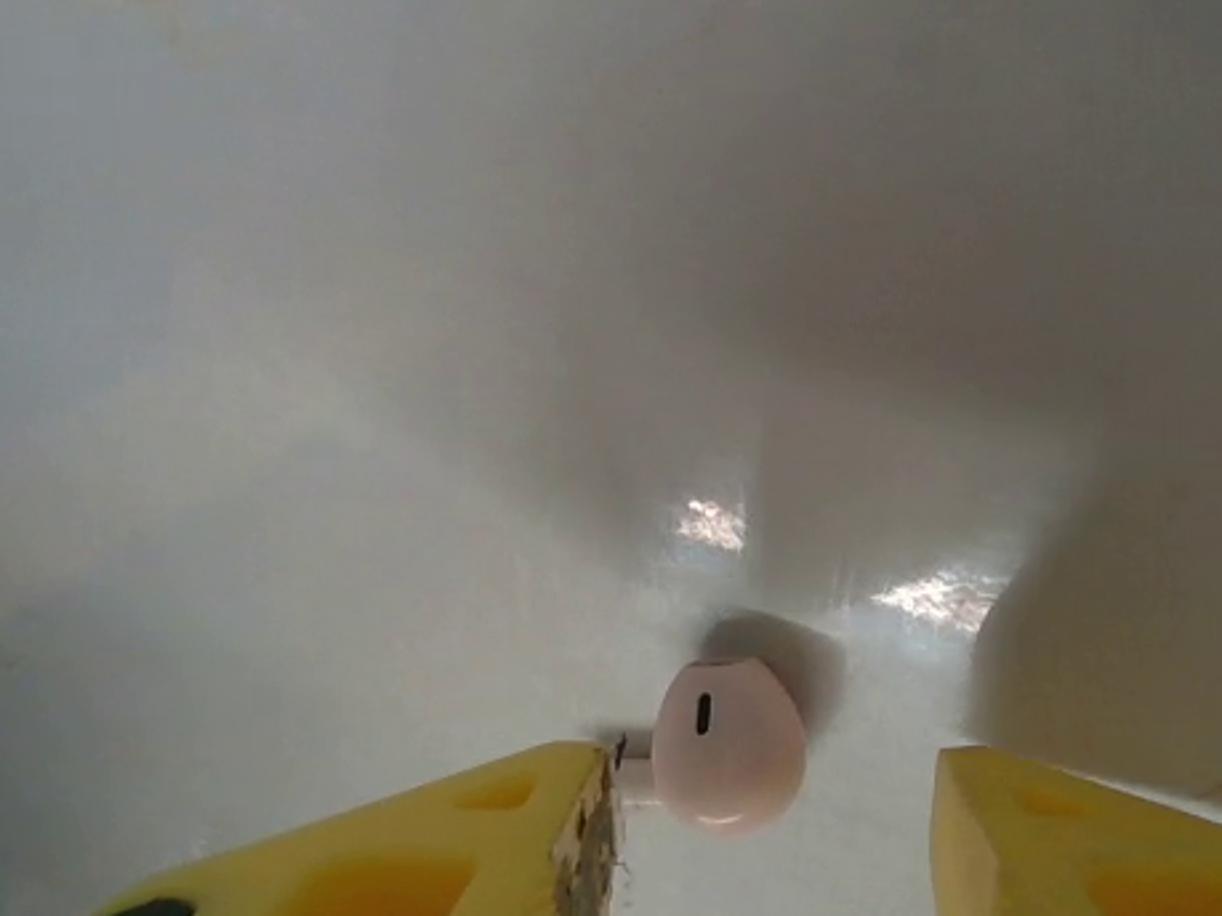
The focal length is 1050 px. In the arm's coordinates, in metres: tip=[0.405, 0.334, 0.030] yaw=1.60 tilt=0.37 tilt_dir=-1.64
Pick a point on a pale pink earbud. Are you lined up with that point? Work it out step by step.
Pale pink earbud: pixel (730, 730)
Going straight down, the gripper lands at: (792, 756)
Offset right in the picture ~ -0.006 m
Offset up in the picture ~ 0.001 m
Picture right, in the arm's axes = (cos(yaw), sin(yaw)) = (cos(1.60), sin(1.60)) = (-0.029, 1.000)
Picture up, in the arm's axes = (-sin(yaw), cos(yaw)) = (-1.000, -0.029)
Move = offset right * picture right + offset up * picture up = -0.006 * (-0.029, 1.000) + 0.001 * (-1.000, -0.029) = (-0.001, -0.006) m
Target = tip + move = (0.405, 0.334) + (-0.001, -0.006) = (0.404, 0.328) m
Length of the move = sqrt((-0.001)**2 + (-0.006)**2) = 0.006 m
Lined up (within 0.02 m)? 0.006 < 0.02, so yes
